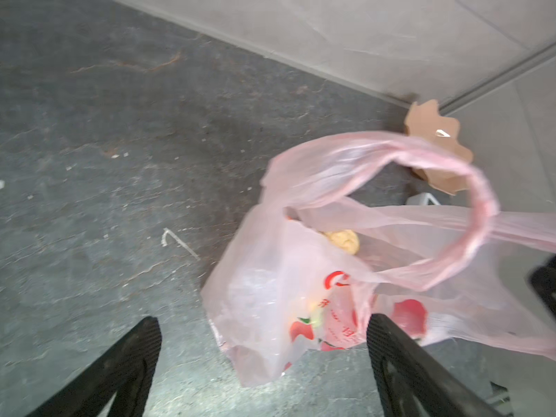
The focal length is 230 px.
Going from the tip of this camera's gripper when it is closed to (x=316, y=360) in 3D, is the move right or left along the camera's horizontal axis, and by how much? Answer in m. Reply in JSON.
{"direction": "right", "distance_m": 0.070}

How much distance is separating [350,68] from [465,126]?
1.363 feet

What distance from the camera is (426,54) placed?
1.888ft

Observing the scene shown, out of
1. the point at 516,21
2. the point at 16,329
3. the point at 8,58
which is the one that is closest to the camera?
the point at 16,329

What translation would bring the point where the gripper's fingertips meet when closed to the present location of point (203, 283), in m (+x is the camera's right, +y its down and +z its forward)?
(-0.110, 0.060, 0.263)

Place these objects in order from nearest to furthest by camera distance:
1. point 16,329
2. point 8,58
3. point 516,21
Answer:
point 16,329 < point 8,58 < point 516,21

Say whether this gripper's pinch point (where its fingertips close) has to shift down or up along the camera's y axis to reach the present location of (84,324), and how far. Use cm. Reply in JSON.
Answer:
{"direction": "down", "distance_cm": 9.0}

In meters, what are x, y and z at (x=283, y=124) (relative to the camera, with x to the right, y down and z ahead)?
(0.009, -0.168, 0.488)

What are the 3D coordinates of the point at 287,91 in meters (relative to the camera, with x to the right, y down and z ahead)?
(0.019, -0.245, 0.513)

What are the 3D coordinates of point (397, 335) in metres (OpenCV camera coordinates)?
(0.039, 0.039, 0.082)

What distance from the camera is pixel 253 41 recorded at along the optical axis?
1.642 feet

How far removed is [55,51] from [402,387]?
0.53m

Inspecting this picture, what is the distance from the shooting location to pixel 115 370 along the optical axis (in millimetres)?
73

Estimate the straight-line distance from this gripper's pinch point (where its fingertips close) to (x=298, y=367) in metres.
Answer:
0.37

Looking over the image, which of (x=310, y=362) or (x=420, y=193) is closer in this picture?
(x=310, y=362)

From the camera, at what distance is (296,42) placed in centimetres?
51.5

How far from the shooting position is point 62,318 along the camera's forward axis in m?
0.28

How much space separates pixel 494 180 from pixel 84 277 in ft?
3.08

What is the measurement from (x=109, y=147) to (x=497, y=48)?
33.83 inches

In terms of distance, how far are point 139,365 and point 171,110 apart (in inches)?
15.45

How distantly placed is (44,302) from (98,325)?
0.218 feet

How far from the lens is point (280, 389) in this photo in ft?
1.25

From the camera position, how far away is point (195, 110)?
0.41 meters

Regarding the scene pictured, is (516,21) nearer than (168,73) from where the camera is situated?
No

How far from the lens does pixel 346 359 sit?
44.7 centimetres

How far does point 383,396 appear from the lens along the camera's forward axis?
0.09m
